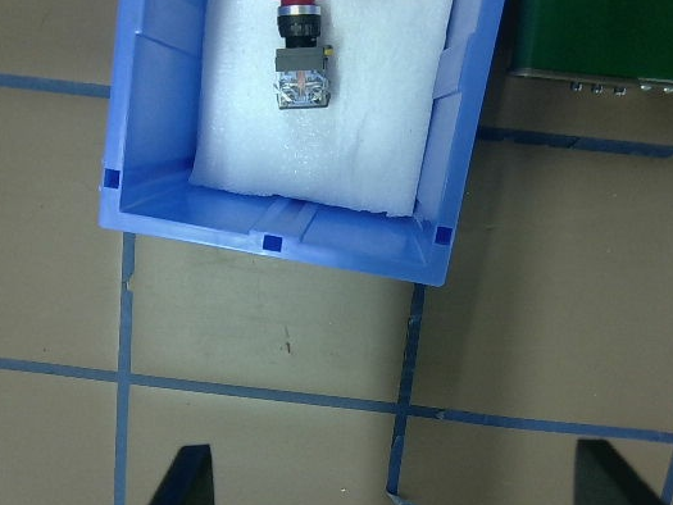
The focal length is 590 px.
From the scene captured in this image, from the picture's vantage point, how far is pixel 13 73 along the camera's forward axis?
463mm

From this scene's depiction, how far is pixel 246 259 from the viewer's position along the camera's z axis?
490 mm

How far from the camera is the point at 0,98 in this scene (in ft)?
1.533

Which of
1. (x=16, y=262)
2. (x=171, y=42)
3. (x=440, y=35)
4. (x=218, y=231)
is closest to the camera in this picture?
(x=218, y=231)

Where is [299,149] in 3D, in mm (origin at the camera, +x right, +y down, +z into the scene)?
(-27, -76, 434)

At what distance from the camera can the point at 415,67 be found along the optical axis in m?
0.418

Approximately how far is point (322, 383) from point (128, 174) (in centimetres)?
25.3

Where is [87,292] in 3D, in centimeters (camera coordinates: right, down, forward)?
(-20.8, 3.4, 50.1)

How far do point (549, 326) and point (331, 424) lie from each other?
20.4 cm

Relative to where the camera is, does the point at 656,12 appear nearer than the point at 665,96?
Yes

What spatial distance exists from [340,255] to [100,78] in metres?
0.259

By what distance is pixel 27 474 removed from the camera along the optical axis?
1.781 feet

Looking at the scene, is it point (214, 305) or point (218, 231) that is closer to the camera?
point (218, 231)

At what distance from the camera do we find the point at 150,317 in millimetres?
504

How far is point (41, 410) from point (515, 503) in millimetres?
428

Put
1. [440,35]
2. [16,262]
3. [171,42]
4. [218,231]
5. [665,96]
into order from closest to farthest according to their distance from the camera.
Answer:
[218,231] < [171,42] < [440,35] < [665,96] < [16,262]

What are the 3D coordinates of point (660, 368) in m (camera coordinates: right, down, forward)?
(0.272, 0.097, 0.497)

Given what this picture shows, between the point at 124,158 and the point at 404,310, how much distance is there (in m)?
0.257

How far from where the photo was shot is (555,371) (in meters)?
0.501

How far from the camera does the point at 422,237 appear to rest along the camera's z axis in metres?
0.376

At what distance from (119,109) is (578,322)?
15.11 inches

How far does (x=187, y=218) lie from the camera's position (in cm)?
35.5

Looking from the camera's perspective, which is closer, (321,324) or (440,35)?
(440,35)
